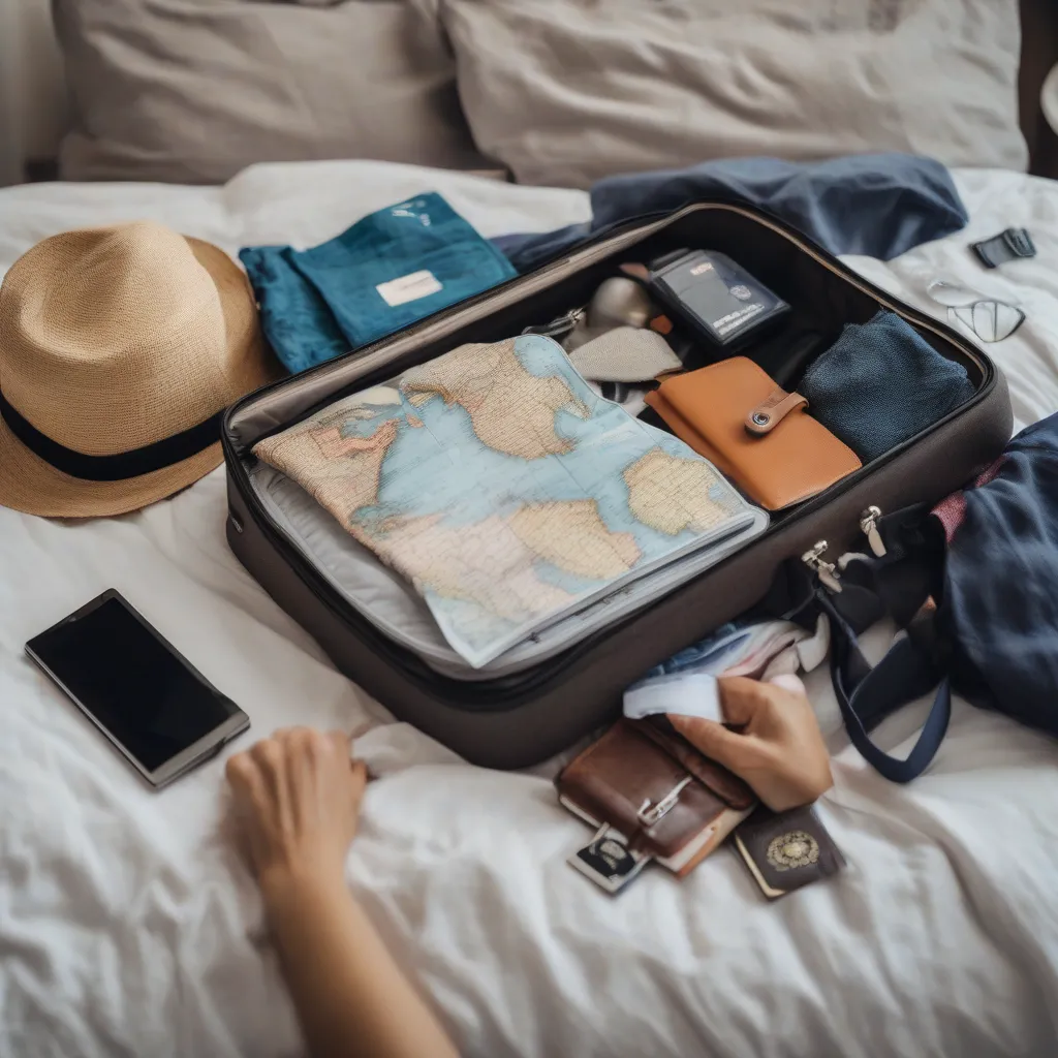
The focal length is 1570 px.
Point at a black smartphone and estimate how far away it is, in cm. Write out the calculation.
Location: (137, 688)
Opposite edges: (59, 622), (214, 753)
Size in pixels = sqrt((214 - 59)**2 + (753 - 622)**2) = 203 px
True size ~ 14.5 cm
Distance = focal length * true size / size in pixels = 1570 * 14.5 / 203 = 112.1 cm
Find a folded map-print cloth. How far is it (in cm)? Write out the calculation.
Location: (508, 487)
Opposite edges: (254, 448), (757, 529)
Size in pixels = sqrt((757 - 254)**2 + (529 - 448)**2) = 509 px
True size ~ 36.9 cm
Distance = focal length * true size / size in pixels = 1570 * 36.9 / 509 = 113.8 cm
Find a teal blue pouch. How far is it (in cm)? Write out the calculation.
Location: (370, 278)
Opposite edges: (260, 314), (489, 243)
Size in pixels = sqrt((489 - 260)**2 + (314 - 243)**2) = 240 px
True size ~ 20.8 cm
Distance = focal length * true size / size in pixels = 1570 * 20.8 / 240 = 136.1 cm
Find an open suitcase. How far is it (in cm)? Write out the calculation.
Location: (625, 640)
Opposite edges: (292, 613), (969, 343)
Size in pixels = sqrt((969 - 292)**2 + (613 - 343)**2) = 729 px
True size ~ 53.5 cm
Distance = focal length * true size / size in pixels = 1570 * 53.5 / 729 = 115.2 cm
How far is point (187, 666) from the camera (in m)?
1.136
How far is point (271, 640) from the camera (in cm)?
116.9
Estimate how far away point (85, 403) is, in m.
1.208
